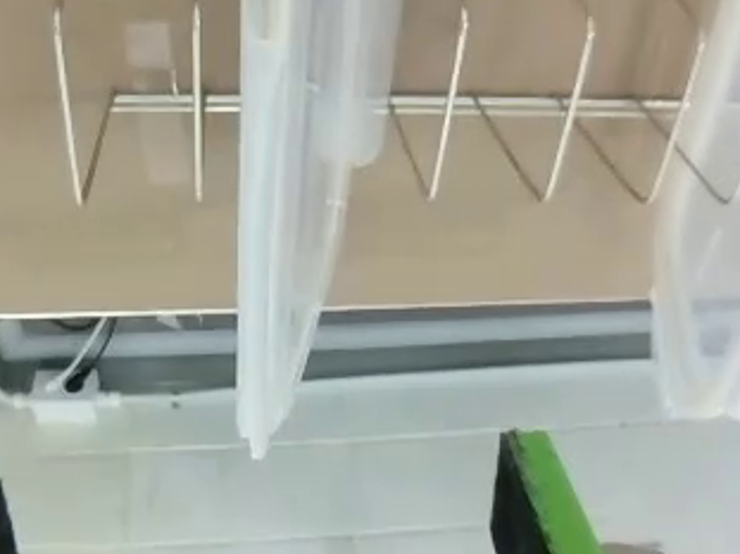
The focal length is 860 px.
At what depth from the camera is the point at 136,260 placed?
39.6 cm

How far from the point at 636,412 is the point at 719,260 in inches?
60.13

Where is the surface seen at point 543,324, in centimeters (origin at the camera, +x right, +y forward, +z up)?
(36.9, 180.4, -10.0)

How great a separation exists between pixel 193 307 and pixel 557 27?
21.5 centimetres

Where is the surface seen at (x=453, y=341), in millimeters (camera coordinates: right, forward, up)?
(175, 1796, -133)

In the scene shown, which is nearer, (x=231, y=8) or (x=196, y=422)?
(x=231, y=8)

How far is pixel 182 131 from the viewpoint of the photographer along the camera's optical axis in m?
0.35

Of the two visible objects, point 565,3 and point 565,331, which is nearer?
point 565,3

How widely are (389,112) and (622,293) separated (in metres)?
0.17

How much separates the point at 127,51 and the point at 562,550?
11.03 inches

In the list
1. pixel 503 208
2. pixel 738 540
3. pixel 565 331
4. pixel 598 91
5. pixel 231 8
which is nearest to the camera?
pixel 231 8

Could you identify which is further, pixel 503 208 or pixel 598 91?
pixel 503 208

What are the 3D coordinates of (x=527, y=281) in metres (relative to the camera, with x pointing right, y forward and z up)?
(0.079, 0.429, -0.002)

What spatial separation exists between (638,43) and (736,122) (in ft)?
0.23

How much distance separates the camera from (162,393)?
1717 mm

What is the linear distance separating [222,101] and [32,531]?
1.39 metres

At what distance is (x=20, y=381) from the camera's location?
1.68 m

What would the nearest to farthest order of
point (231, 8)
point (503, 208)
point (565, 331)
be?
1. point (231, 8)
2. point (503, 208)
3. point (565, 331)

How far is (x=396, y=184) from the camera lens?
1.256 feet

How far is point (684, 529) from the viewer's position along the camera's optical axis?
1.53 metres

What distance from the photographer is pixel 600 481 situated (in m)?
1.62

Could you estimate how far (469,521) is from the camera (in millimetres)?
1538

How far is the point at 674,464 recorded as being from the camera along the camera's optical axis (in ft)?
5.42
